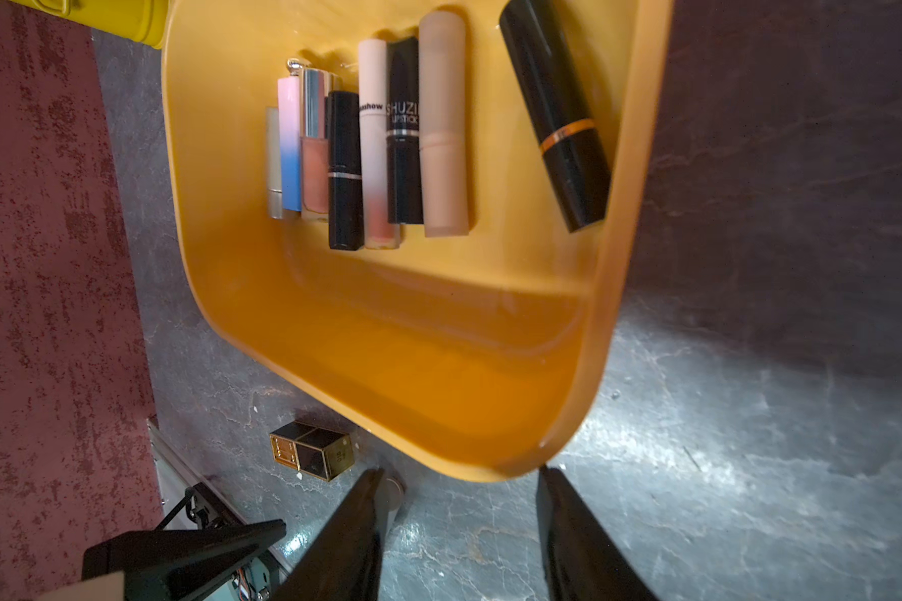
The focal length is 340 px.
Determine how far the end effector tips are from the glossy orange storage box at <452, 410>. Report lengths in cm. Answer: roughly 4.2 centimeters
